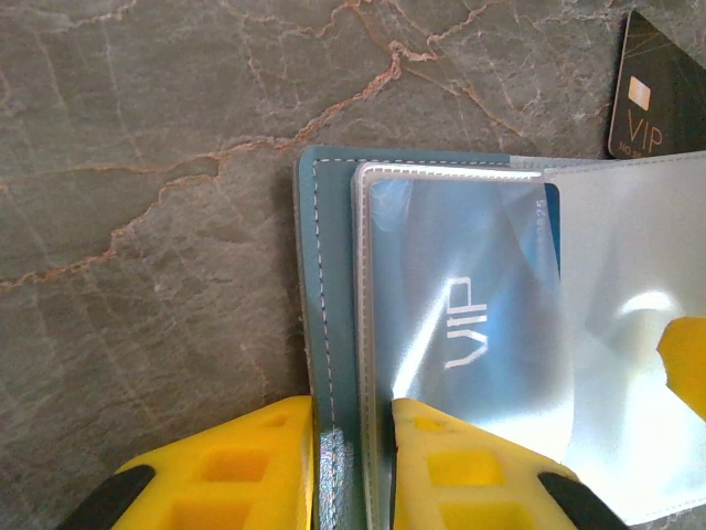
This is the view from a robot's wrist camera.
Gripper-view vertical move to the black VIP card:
up
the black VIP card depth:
15 cm
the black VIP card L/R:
right
